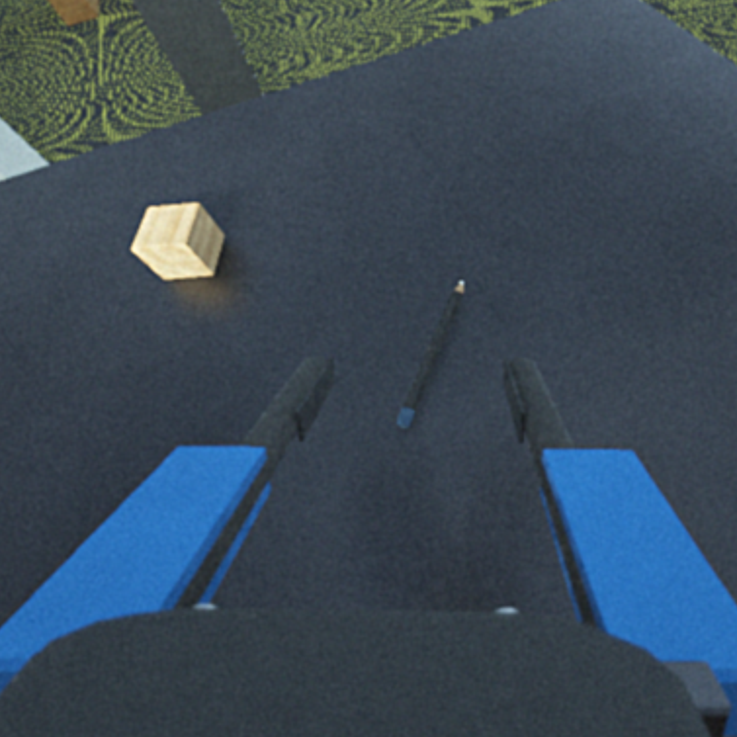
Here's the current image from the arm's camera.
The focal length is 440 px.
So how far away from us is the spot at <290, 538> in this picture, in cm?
It's about 22.9 centimeters away.
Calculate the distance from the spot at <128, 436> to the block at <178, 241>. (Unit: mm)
I'd say 113 millimeters.
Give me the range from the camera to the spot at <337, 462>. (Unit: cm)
23.7 centimeters or so.
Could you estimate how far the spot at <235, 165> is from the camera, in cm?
34.9 centimeters.
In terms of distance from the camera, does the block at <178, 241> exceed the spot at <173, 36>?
no
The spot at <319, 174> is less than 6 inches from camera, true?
no
